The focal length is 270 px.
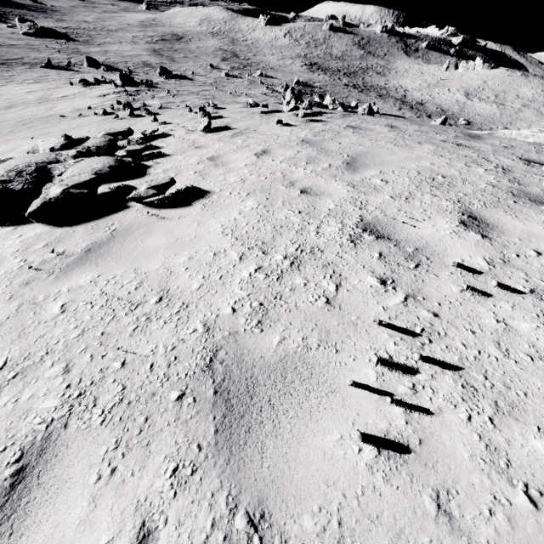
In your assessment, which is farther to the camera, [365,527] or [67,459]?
[67,459]

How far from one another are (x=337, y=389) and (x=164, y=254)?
88.5 inches

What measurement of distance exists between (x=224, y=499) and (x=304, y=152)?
557cm

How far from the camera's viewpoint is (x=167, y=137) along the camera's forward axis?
8.34 m

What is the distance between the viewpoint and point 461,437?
1319 mm

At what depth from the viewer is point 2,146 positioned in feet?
34.0

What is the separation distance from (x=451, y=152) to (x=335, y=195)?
3.11m

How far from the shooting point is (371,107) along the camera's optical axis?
27141 millimetres

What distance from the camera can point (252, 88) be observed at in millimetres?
37500

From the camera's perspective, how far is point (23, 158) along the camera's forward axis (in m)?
6.13

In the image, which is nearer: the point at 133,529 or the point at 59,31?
the point at 133,529

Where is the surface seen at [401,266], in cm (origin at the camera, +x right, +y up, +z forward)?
(114, 5, 239)

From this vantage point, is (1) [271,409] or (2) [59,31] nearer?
(1) [271,409]

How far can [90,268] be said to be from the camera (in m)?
2.88

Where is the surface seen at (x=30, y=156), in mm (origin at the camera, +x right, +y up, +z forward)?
(-5508, 2623, 6195)

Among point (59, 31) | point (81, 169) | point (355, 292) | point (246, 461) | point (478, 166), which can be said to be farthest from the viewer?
point (59, 31)

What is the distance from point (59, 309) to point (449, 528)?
2.95 metres

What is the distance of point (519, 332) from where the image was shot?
68.8 inches

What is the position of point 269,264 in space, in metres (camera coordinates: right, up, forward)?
(-0.02, 0.07, 2.61)

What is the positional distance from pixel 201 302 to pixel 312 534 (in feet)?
5.31

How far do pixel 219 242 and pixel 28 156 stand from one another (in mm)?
6332

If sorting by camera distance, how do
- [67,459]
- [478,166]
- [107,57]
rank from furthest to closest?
1. [107,57]
2. [478,166]
3. [67,459]

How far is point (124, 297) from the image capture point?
7.98 feet
